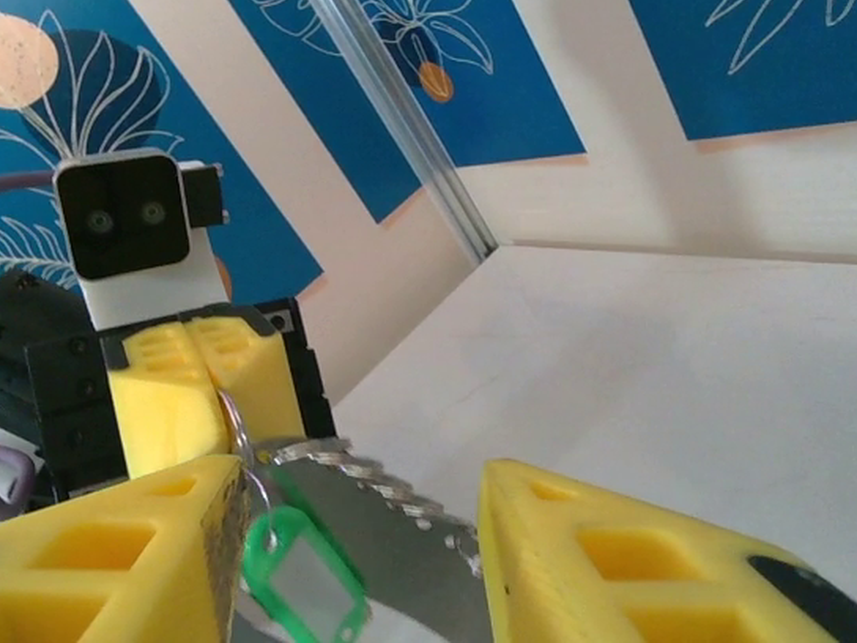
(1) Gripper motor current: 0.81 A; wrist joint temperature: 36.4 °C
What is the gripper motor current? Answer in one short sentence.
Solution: The gripper motor current is 0.81 A.
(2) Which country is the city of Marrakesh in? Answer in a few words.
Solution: Morocco
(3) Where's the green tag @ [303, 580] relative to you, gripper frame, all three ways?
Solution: It's 0.6 in to the left, 2.5 in down and 1.2 in forward.
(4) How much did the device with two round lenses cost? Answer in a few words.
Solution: Can't tell from the photo.
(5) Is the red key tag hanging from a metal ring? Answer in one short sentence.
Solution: The key tag does hang from a metal ring, but it is green, not red.
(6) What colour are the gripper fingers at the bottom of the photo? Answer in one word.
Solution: Yellow
